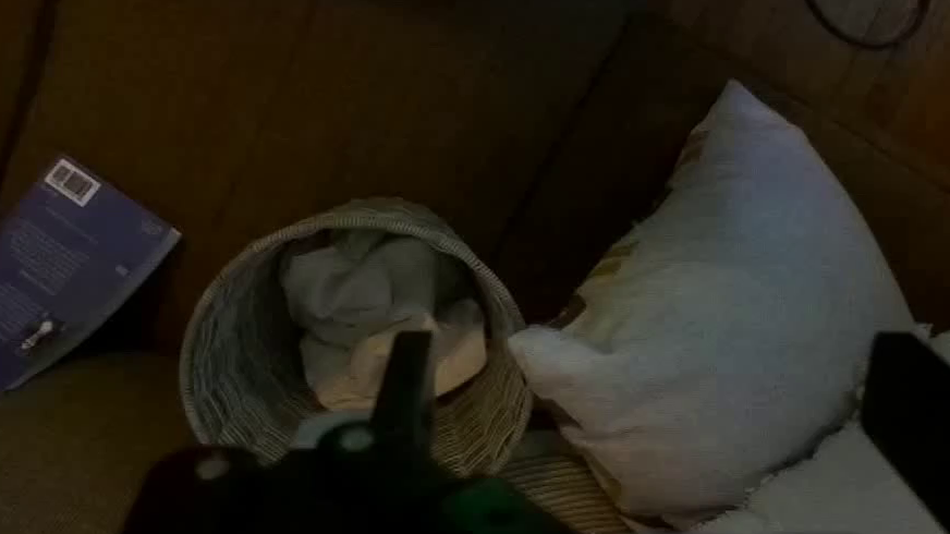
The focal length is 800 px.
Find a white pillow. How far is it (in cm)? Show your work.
Position in the image: (742, 310)
Edges: (618, 241), (837, 427)
Size in pixels = sqrt((837 - 618)^2 + (427 - 241)^2) = 287 px
True size ≈ 24.4 cm
Distance = focal length * true size / size in pixels = 800 * 24.4 / 287 = 68.0 cm
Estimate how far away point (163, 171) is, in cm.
86.7
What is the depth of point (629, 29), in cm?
85.8
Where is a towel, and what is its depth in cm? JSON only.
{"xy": [376, 295], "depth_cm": 78.0}
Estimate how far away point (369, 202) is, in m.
0.783
